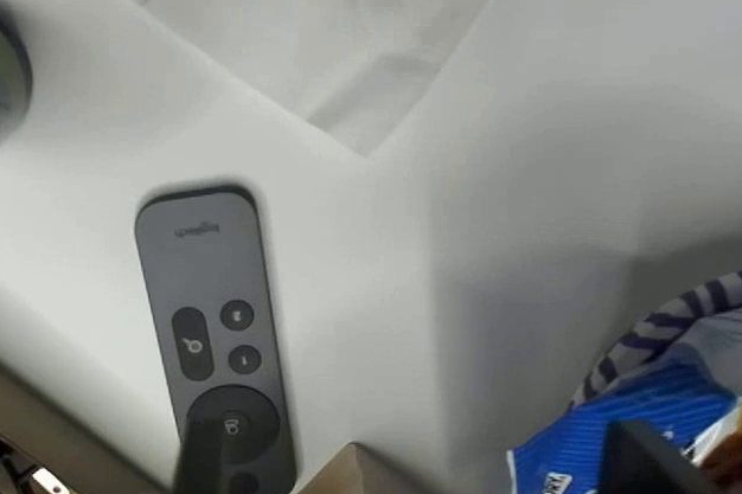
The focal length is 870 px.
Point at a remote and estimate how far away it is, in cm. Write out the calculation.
Location: (213, 276)
Endpoints: (161, 356), (276, 338)
Apparent size = sqrt((276 - 161)^2 + (356 - 338)^2) = 116 px
Actual size ≈ 4.6 cm
Depth = focal length * actual size / apparent size = 870 * 4.6 / 116 = 34.5 cm
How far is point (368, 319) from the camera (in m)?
0.344
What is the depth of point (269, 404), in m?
0.356
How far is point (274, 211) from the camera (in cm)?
32.2
